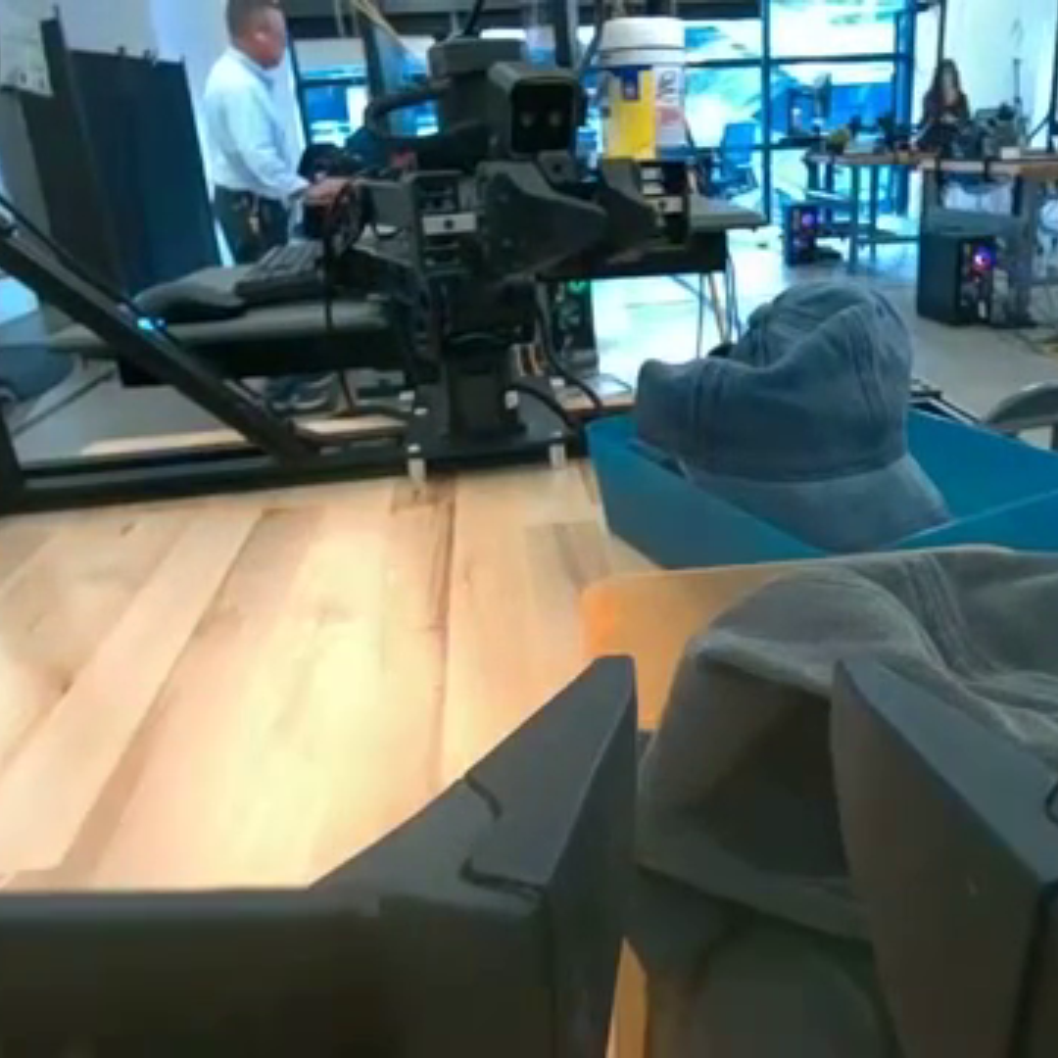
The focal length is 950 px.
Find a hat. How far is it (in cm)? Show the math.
Location: (774, 415)
Opposite edges: (669, 455), (907, 401)
Size in pixels = √((907 - 669)² + (455 - 401)²) = 244 px
Real size ≈ 12.5 cm
Depth = focal length × real size / size in pixels = 950 × 12.5 / 244 = 48.7 cm
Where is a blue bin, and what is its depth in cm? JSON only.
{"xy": [1030, 509], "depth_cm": 45.6}
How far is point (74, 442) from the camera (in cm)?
80.2
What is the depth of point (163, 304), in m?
1.016
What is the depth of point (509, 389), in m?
0.739
